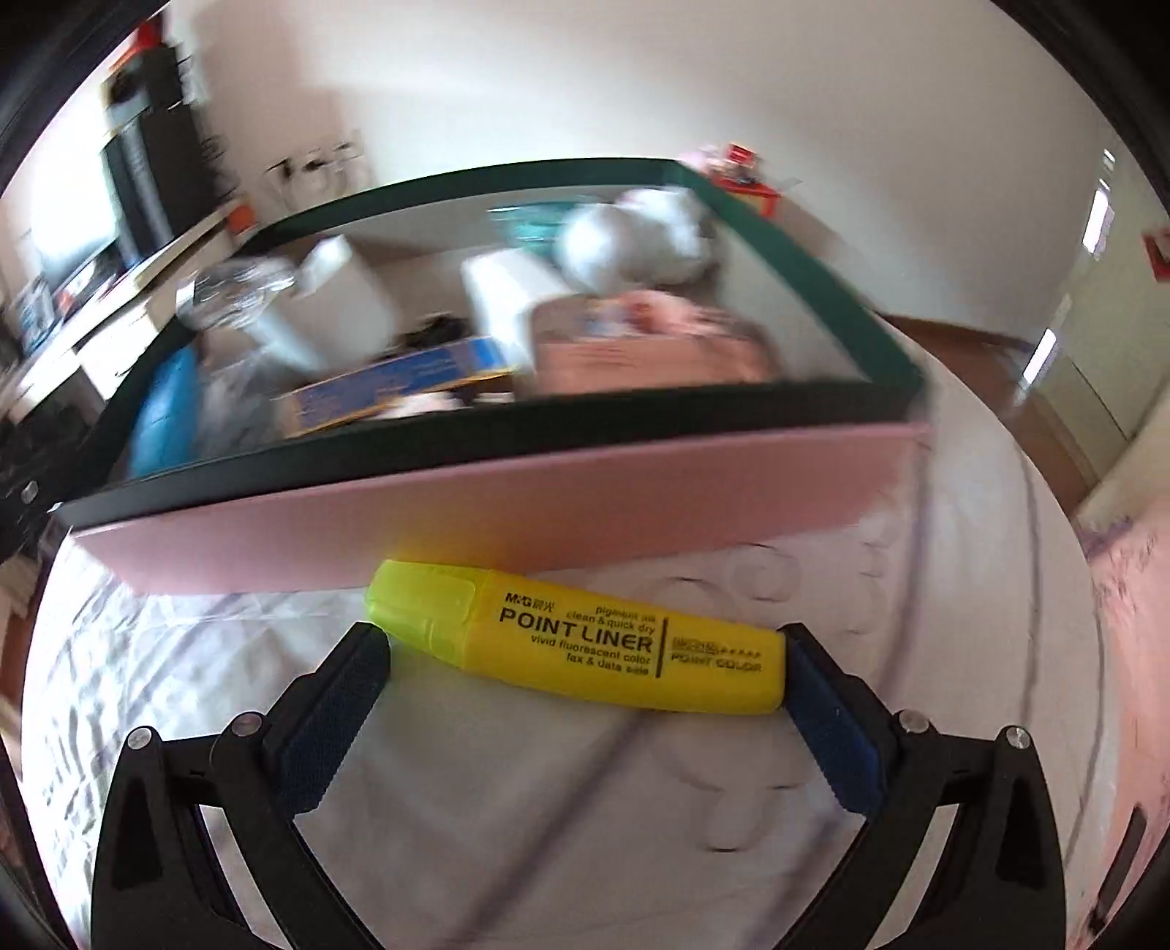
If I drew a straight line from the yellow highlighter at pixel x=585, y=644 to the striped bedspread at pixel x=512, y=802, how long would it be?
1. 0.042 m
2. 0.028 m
1
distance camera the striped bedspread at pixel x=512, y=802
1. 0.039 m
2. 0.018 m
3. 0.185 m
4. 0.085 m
4
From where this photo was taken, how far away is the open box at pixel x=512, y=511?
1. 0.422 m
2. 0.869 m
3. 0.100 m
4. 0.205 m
3
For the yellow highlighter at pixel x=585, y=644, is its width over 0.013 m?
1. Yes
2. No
1
